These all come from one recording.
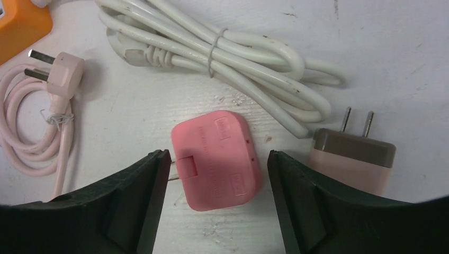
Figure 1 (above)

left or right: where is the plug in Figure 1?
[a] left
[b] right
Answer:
b
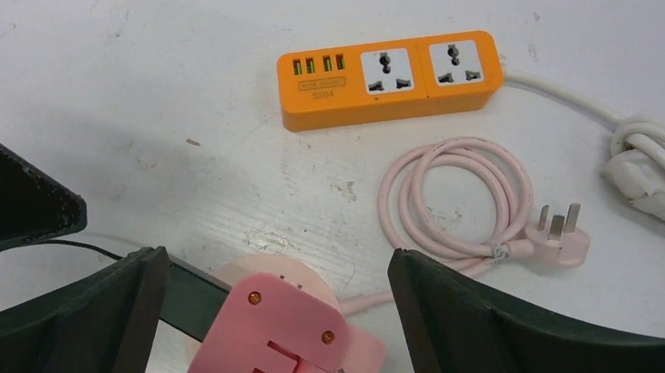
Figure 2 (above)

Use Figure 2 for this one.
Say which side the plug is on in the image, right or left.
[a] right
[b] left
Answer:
b
